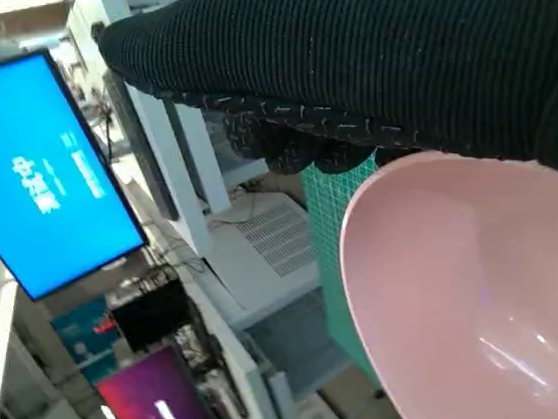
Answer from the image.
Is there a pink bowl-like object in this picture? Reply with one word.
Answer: Yes
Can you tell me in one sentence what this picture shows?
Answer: A tilted view of a cluttered indoor workspace shows a black ribbed glove-like covering above a shiny pink bowl-like object, with lit screens and white furniture in the background.
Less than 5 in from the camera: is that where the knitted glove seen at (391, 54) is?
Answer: Yes
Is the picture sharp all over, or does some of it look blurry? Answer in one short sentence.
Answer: Some of it looks blurry, especially the background.
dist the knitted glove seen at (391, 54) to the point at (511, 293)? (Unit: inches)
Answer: 6.0
